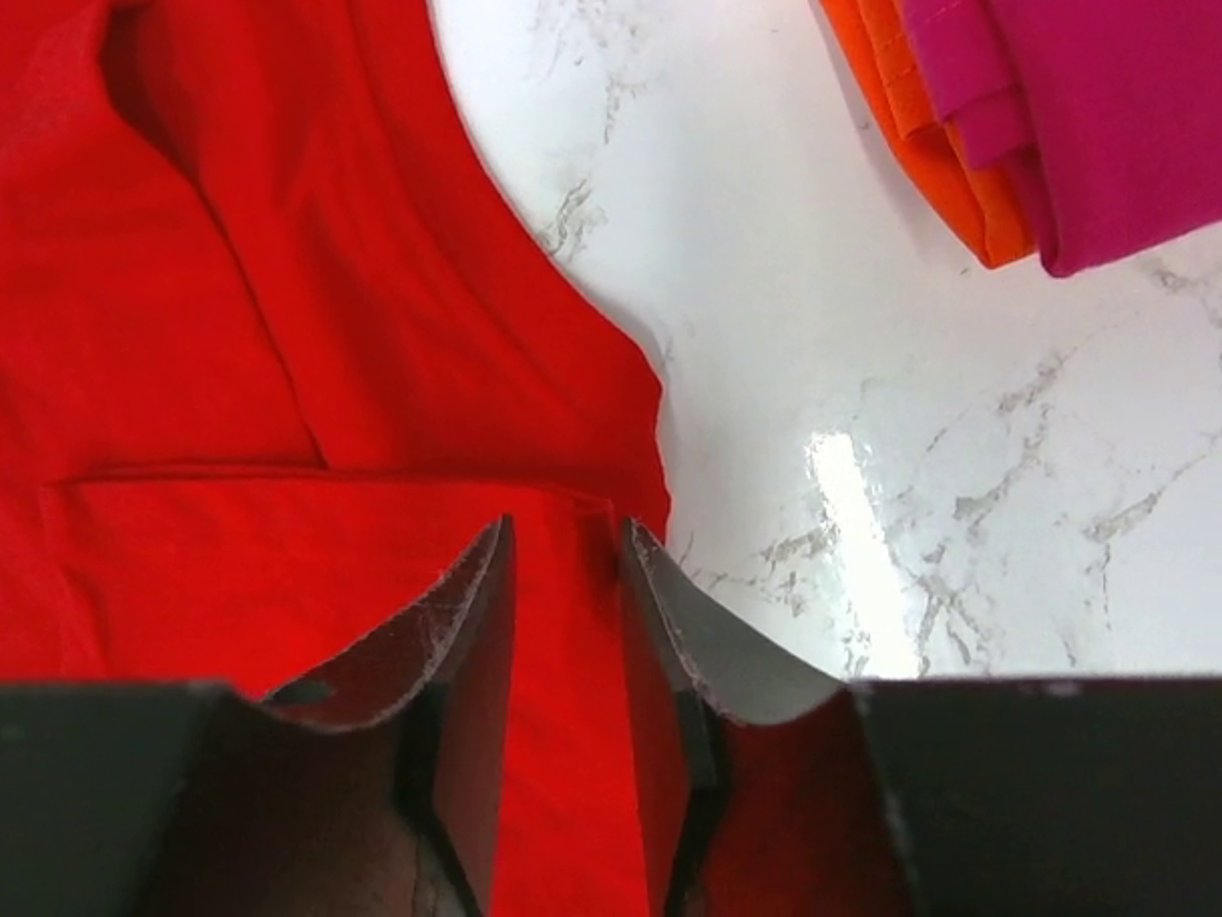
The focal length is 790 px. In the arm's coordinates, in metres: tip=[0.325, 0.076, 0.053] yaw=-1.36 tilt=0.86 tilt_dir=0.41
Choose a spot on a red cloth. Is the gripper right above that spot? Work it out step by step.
Red cloth: at (264, 352)
Where the gripper would land: (597, 522)
Error right in the picture: about -0.086 m
Error up in the picture: about 0.041 m
Picture right, in the arm's axes = (cos(yaw), sin(yaw)) = (cos(-1.36), sin(-1.36)) = (0.209, -0.978)
Picture up, in the arm's axes = (-sin(yaw), cos(yaw)) = (0.978, 0.209)
Move = error right * picture right + error up * picture up = -0.086 * (0.209, -0.978) + 0.041 * (0.978, 0.209) = (0.022, 0.093) m
Goal = tip + move = (0.325, 0.076) + (0.022, 0.093) = (0.347, 0.169) m
Distance to move = sqrt(0.022^2 + 0.093^2) = 0.096 m
Lined up (within 0.02 m)? 0.096 >= 0.02, so no
